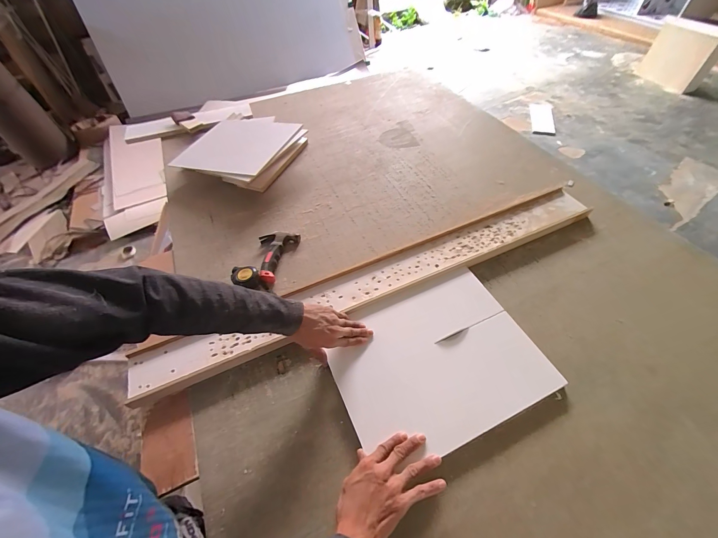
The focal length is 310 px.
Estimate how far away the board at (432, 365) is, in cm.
60.8
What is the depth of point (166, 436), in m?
0.554
